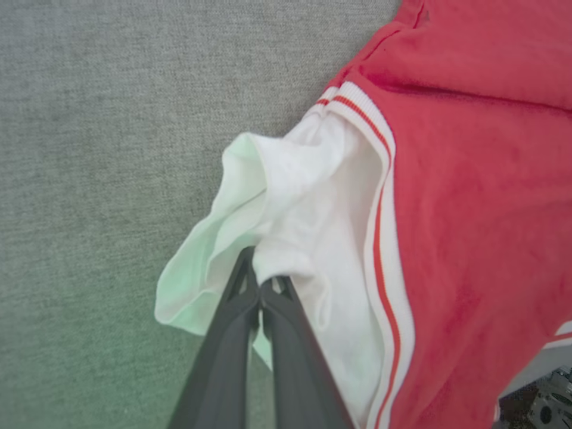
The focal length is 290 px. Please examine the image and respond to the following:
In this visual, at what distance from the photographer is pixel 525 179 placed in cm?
14.8

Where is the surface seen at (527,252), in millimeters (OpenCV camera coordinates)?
(115, 18, 146)

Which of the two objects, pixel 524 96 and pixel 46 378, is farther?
pixel 524 96

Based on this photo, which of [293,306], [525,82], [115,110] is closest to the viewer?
[293,306]

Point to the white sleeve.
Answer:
(302, 202)

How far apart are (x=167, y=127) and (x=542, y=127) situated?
0.609 ft

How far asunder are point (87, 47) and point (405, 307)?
0.16 m

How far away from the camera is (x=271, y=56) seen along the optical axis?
0.395ft

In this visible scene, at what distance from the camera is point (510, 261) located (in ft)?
0.47

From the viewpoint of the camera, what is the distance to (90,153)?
9.9 centimetres

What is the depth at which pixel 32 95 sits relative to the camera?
0.10 metres

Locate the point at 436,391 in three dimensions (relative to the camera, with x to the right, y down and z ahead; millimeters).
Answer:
(64, 75, 129)

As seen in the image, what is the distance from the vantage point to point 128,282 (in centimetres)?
10.1

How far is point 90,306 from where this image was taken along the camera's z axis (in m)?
0.10

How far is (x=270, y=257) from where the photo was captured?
0.09m

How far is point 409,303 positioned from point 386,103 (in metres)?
0.08

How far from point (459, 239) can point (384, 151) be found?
0.06 m

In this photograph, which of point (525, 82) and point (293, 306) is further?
point (525, 82)
